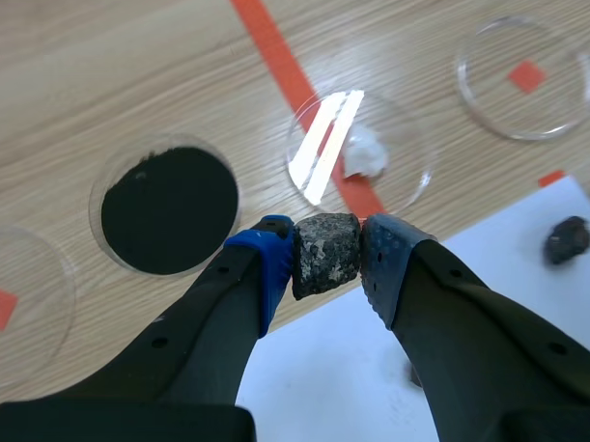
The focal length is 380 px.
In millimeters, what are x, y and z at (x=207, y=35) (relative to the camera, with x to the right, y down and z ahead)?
(-60, -128, 263)

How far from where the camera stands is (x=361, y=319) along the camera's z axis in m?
0.216

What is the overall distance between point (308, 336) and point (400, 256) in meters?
0.114

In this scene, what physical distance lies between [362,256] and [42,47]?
26.4 centimetres

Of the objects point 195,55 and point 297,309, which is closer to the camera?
point 297,309

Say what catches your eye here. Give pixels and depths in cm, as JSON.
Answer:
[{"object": "grey-brown speckled mineral", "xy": [324, 246], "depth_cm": 13.7}]

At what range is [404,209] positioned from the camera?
9.18 inches

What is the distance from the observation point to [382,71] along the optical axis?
0.845ft

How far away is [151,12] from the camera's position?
0.876ft

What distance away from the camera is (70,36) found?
262mm

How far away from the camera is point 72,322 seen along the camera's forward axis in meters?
0.213

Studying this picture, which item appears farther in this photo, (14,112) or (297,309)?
(14,112)

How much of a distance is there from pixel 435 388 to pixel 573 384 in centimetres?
4.5

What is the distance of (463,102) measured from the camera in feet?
0.829

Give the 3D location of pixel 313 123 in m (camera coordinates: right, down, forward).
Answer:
(0.012, -0.063, 0.247)

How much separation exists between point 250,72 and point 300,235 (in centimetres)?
16.1

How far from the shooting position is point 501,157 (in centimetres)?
24.3
